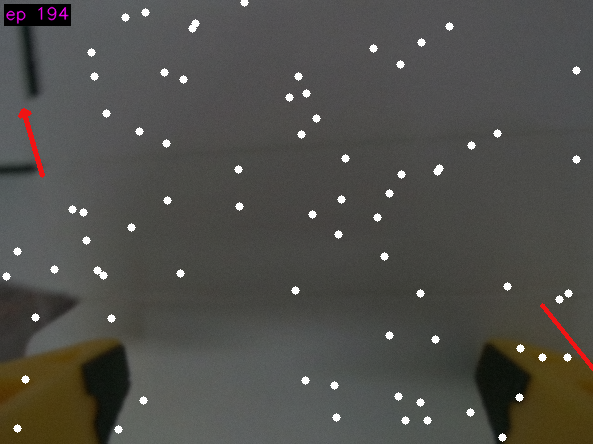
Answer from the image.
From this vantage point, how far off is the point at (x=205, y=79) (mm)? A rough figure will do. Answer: 115 millimeters
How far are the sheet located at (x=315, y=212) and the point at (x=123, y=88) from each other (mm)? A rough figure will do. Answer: 74 millimeters
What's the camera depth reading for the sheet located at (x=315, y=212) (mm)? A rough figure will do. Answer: 114 millimeters
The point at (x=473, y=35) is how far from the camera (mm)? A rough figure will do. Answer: 105 millimeters
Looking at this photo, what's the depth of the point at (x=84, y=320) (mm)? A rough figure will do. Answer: 127 millimeters
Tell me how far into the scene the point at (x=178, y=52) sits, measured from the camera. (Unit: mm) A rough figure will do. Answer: 115 millimeters
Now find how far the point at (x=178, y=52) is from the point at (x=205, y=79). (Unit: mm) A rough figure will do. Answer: 12 millimeters
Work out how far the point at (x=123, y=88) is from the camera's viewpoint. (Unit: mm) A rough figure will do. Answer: 117 millimeters
